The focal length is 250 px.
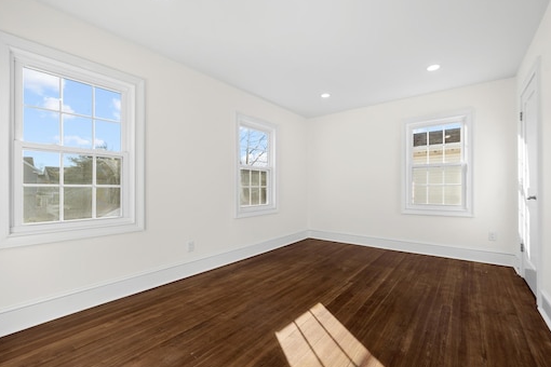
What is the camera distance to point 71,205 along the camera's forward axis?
246 cm

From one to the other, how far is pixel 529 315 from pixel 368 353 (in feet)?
5.19

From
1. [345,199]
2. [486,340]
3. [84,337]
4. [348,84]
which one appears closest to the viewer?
[486,340]

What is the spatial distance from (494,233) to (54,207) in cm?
517

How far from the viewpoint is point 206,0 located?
6.96ft

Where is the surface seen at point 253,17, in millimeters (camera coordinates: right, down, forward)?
(-176, -1494, 2292)

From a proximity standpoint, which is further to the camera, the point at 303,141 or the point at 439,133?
the point at 303,141

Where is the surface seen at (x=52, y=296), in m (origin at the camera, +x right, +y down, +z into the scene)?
(-1.86, 0.96, 2.24)

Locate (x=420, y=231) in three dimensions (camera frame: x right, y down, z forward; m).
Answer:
(2.45, 0.81, 3.87)

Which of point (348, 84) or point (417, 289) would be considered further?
point (348, 84)

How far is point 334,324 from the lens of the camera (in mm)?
1947

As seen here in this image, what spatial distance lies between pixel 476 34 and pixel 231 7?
238 centimetres

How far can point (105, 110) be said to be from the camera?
8.88 ft

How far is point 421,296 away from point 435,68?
277cm

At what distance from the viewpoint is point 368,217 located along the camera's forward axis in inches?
176

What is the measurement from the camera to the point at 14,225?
215 centimetres

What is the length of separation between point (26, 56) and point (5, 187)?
1.07 meters

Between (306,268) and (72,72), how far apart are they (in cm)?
328

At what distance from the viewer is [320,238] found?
5.17 meters

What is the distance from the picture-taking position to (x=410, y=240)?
13.0 feet

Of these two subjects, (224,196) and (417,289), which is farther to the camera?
(224,196)

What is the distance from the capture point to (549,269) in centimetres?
178

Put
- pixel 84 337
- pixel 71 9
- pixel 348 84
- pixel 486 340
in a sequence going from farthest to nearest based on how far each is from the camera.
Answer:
pixel 348 84 > pixel 71 9 > pixel 84 337 > pixel 486 340
